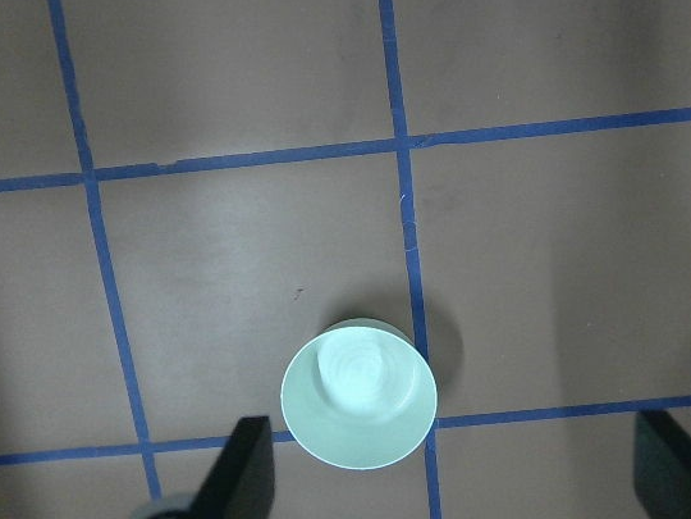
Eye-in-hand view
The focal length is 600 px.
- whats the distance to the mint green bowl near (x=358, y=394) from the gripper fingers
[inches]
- around 14.0 in
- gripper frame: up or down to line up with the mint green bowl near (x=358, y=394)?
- down
